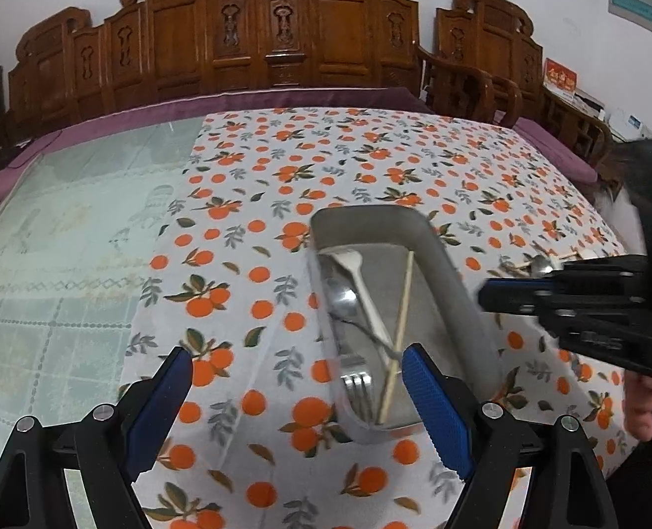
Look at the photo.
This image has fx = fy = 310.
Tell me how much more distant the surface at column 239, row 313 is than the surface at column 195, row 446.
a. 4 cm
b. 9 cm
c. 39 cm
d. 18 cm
b
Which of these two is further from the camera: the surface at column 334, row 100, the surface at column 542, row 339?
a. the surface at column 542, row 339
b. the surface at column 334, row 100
b
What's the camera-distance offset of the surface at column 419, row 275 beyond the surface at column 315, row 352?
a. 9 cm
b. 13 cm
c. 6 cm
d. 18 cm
c
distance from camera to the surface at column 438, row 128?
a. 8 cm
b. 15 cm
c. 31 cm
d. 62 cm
d
